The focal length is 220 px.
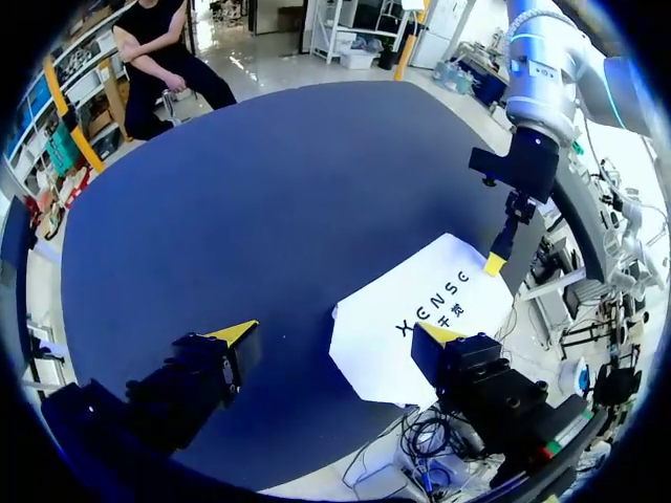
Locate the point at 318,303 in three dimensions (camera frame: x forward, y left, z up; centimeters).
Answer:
(26.5, 2.3, -7.0)

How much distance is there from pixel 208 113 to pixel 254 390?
556 millimetres

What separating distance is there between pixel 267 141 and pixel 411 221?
29.3cm

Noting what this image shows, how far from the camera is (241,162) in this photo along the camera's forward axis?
336 mm

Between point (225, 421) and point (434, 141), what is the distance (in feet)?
2.147

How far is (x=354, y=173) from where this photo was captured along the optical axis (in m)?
0.362

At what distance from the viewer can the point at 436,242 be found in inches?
11.49

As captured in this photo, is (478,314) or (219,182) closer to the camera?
(478,314)

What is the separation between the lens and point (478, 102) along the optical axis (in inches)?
109.87

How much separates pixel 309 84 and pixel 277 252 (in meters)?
2.372

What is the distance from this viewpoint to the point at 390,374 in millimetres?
213

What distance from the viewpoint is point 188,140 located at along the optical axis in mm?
345

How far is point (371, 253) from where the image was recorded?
1.000 feet

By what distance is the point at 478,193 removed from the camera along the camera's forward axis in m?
0.407

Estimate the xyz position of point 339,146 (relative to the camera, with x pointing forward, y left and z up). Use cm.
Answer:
(38.6, -0.4, 18.8)

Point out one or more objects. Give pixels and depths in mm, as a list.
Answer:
- box [419,314]: 246 mm

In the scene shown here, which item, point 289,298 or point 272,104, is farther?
point 272,104
